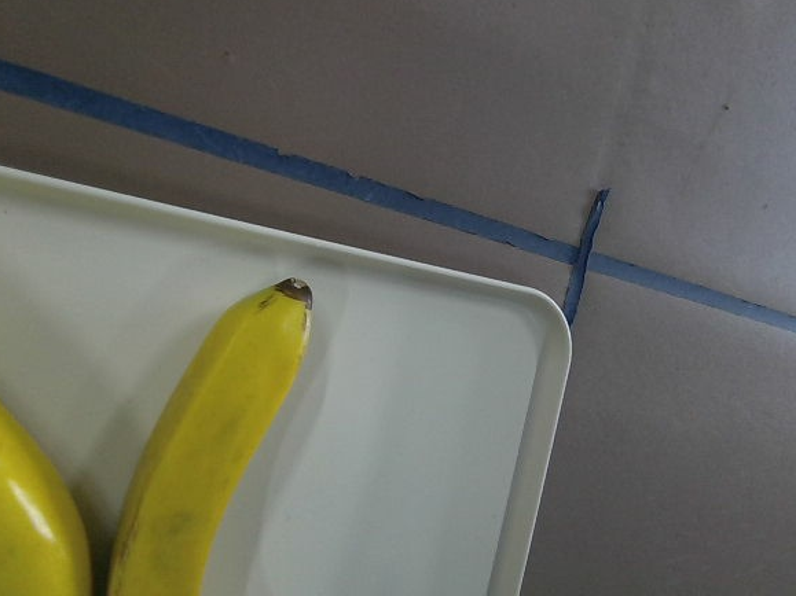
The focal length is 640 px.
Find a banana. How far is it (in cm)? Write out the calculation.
Pixel: (227, 397)
Endpoints: (159, 418), (250, 458)
Size in pixels = √((250 − 159)² + (458 − 418)²) = 99 px
Physical size ≈ 3.6 cm
Distance = focal length × physical size ÷ size in pixels = 640 × 3.6 ÷ 99 = 23.3 cm
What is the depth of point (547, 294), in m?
0.329
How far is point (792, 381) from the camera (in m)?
0.434
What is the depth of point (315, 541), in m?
0.281
